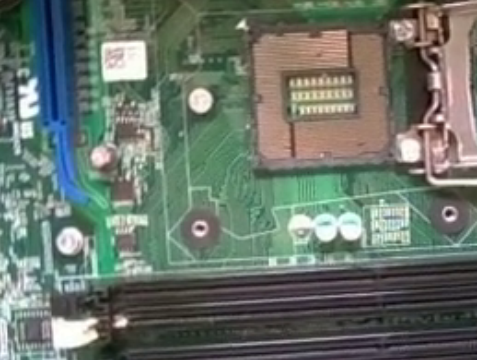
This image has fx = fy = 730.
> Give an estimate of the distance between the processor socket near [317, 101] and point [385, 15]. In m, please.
0.032 m
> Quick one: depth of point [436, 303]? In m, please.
0.211 m
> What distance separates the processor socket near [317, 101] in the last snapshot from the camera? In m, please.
0.216 m
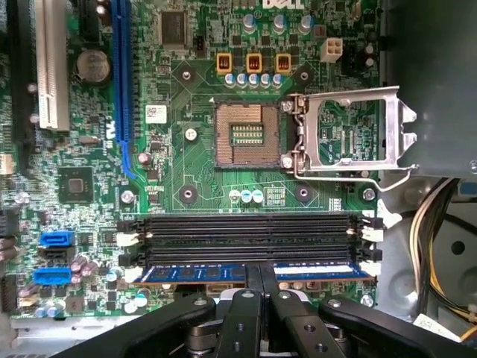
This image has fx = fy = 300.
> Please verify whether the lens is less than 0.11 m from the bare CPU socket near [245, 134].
no
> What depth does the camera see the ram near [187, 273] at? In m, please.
0.180 m
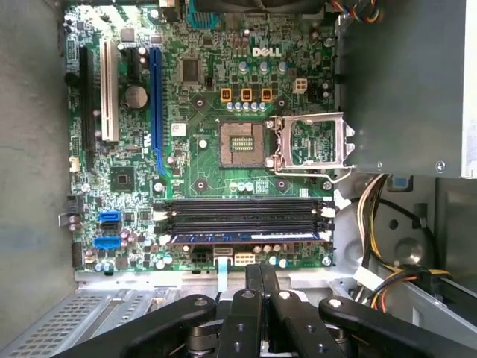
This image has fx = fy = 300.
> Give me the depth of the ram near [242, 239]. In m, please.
0.253 m
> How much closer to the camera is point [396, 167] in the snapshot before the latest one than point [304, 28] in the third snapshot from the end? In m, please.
0.044 m
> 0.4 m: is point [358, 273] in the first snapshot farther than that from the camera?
no
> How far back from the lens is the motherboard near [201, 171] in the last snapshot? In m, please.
0.273 m
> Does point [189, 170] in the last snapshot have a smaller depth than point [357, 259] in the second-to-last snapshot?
no
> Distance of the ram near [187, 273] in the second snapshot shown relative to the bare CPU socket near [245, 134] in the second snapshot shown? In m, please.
0.094 m
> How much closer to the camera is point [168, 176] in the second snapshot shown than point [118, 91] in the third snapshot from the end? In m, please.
0.032 m
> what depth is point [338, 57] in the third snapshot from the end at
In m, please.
0.214 m
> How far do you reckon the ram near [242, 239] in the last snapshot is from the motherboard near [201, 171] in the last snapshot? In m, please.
0.073 m
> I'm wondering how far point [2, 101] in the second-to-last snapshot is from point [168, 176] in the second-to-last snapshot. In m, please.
0.114 m
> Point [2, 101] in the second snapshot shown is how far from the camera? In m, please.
0.183 m
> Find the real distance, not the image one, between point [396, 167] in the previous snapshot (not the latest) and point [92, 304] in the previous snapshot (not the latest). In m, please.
0.209 m
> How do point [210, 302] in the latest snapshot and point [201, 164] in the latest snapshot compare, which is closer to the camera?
point [210, 302] in the latest snapshot
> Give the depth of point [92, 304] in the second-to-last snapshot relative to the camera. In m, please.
0.192 m
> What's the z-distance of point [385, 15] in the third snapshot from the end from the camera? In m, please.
0.213 m
